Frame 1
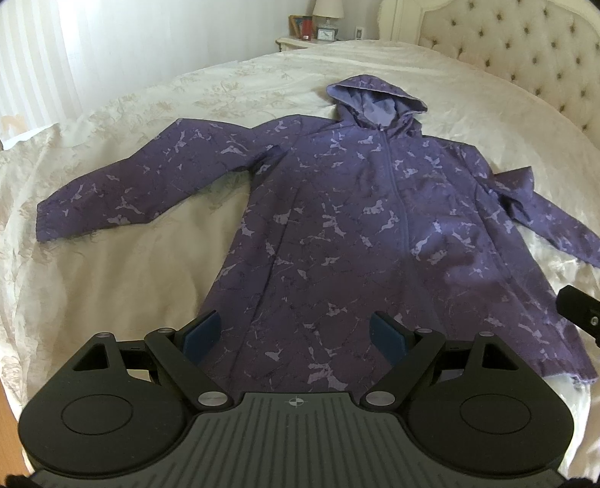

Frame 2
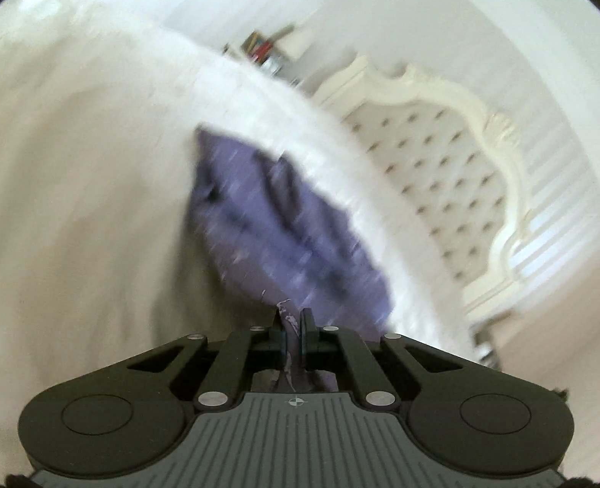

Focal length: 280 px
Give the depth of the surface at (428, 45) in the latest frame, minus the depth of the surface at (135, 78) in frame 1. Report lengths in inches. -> 12.5 inches
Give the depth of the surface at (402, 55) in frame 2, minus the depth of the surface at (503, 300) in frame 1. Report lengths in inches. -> 46.8 inches
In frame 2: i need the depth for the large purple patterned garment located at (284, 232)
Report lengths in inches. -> Roughly 15.7 inches
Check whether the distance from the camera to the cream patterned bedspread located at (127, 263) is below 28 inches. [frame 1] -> Yes
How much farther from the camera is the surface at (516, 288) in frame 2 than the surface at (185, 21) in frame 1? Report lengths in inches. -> 14.5 inches
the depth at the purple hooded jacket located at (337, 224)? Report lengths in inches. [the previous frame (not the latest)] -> Roughly 14.1 inches
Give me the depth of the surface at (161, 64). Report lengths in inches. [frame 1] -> Roughly 44.0 inches
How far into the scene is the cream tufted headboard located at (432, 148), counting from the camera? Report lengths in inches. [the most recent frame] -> Roughly 58.9 inches
